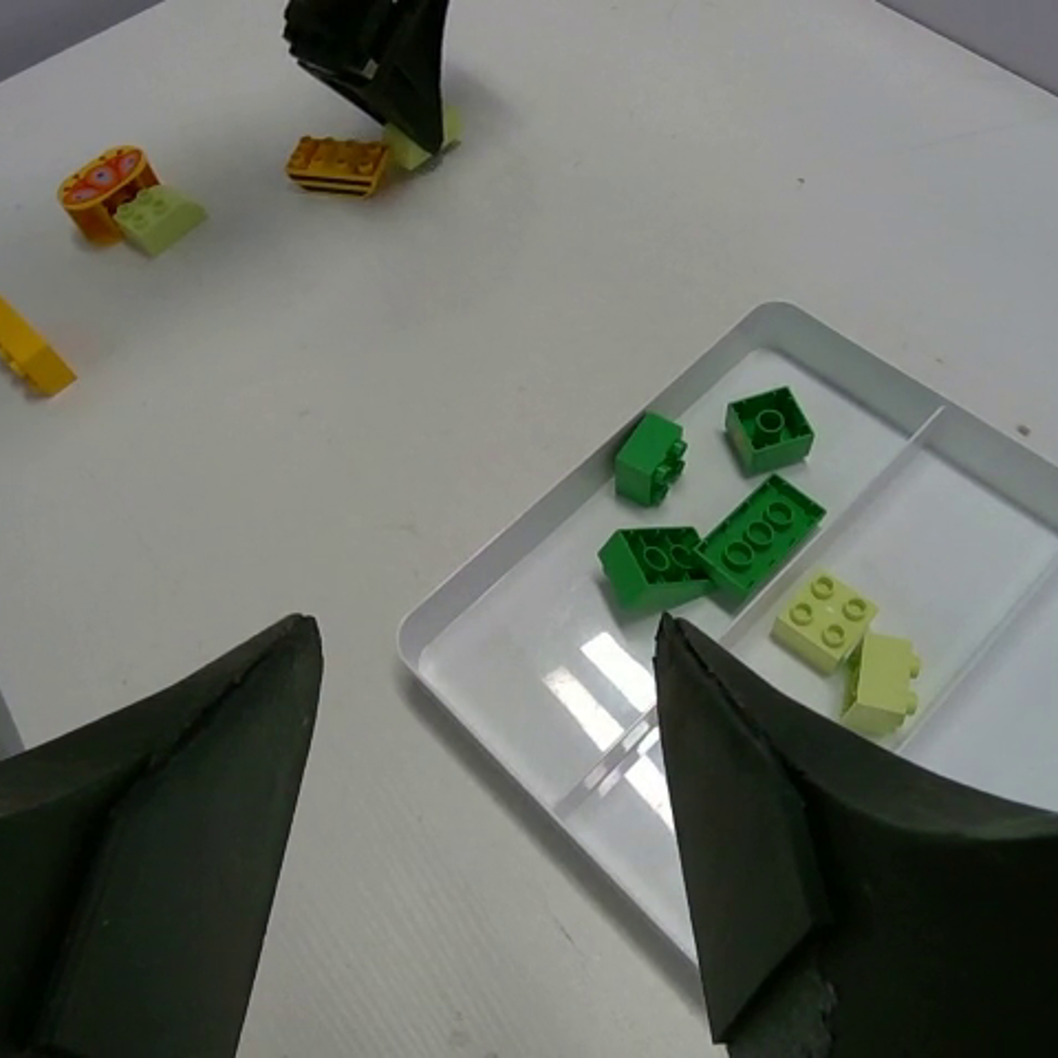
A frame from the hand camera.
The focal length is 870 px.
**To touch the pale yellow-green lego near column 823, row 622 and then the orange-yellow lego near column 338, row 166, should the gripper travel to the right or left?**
left

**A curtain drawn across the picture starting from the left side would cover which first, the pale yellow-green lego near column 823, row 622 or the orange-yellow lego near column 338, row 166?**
the orange-yellow lego

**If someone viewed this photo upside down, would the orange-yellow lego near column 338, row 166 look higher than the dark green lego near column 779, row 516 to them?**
no

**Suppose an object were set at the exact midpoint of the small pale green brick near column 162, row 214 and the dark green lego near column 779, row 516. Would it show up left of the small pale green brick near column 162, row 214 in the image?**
no

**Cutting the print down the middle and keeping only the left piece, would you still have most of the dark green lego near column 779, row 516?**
no

